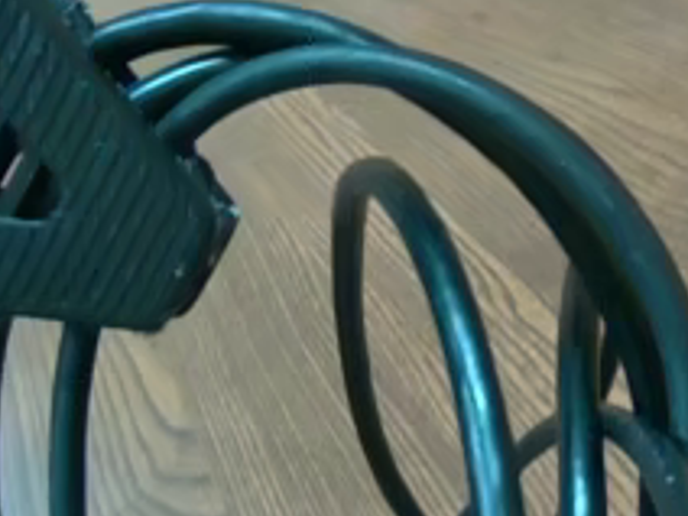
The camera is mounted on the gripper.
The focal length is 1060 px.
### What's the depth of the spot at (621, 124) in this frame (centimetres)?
54.7

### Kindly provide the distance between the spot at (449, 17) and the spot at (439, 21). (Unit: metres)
0.007

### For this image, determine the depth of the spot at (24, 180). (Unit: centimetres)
10.7

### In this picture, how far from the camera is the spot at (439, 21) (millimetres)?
748

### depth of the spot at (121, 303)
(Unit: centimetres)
10.9

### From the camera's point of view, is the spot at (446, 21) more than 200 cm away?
no

